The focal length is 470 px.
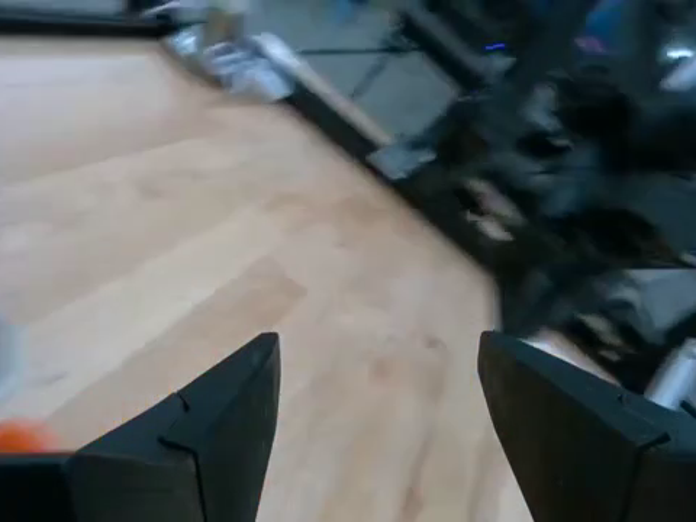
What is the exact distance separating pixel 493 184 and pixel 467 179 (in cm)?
1.8

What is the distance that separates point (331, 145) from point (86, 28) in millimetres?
303

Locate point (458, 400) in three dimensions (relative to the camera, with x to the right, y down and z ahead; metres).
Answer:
(0.095, 0.120, 0.403)

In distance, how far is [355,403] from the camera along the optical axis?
337 mm

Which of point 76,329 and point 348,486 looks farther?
point 348,486

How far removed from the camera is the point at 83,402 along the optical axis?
0.772ft

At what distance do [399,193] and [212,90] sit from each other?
265 mm

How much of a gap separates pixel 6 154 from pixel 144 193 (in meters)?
0.093

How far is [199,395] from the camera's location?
73 mm

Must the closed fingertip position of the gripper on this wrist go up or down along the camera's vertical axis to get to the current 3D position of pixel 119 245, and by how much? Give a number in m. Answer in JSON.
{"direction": "up", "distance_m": 0.031}

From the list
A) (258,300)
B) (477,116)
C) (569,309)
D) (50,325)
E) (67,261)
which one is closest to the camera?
(50,325)

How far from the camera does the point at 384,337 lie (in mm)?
408

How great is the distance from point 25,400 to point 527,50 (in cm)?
56.8

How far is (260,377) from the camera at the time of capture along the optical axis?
85mm

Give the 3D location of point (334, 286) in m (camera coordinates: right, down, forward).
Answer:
(-0.013, 0.023, 0.418)

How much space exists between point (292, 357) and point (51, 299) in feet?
0.510

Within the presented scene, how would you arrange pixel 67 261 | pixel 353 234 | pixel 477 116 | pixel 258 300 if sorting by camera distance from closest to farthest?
pixel 67 261
pixel 258 300
pixel 353 234
pixel 477 116

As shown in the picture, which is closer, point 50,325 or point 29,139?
point 50,325

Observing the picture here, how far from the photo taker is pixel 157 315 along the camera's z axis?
0.969ft

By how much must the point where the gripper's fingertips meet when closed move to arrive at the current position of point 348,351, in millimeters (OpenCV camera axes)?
(-7, 51, 262)

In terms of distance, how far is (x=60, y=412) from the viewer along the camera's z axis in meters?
0.226

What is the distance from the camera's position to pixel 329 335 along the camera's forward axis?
1.219 feet

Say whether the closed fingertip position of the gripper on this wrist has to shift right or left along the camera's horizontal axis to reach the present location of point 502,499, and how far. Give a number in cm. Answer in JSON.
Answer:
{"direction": "right", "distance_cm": 10.9}

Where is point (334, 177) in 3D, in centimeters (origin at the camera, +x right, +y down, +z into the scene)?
(-1.7, -10.0, 56.6)

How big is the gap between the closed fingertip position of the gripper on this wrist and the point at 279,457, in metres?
0.197

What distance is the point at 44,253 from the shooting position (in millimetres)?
280

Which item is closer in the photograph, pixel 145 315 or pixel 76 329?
pixel 76 329
